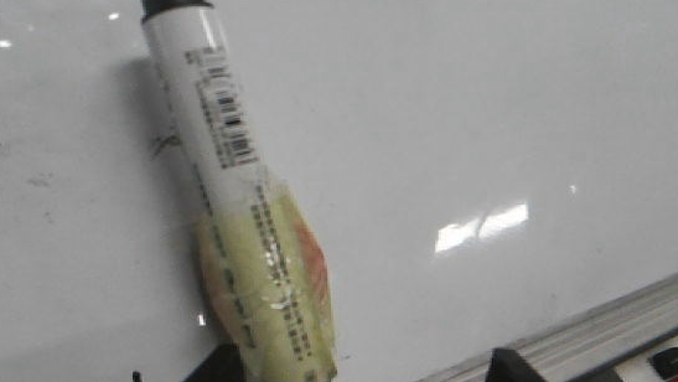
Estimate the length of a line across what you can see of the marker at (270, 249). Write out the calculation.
Physical size ≈ 2.6 cm
Endpoints: (204, 270), (312, 237)
Apparent size = sqrt((312 - 204)^2 + (270 - 237)^2) = 113 px
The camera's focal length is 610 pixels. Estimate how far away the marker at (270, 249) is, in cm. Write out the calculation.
Distance from the camera = focal length * physical size / apparent size = 610 * 2.6 / 113 = 14.0 cm
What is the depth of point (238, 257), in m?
0.128
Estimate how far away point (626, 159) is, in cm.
22.9
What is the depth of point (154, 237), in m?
0.148
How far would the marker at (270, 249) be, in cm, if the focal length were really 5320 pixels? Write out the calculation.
Distance from the camera = focal length * physical size / apparent size = 5320 * 2.6 / 113 = 122.4 cm
